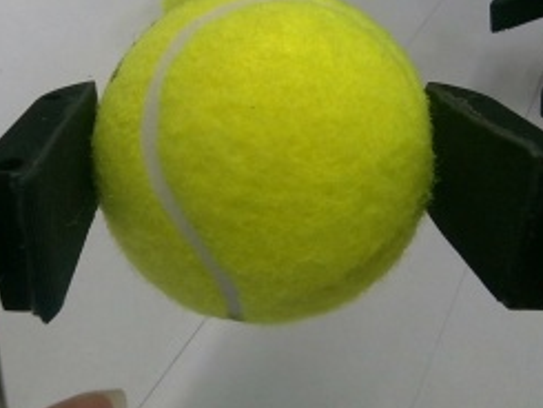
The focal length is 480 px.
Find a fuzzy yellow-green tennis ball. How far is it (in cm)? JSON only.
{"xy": [264, 160], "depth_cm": 8.0}
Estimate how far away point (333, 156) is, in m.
0.081
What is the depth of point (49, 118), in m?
0.091
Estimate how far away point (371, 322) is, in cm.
22.2
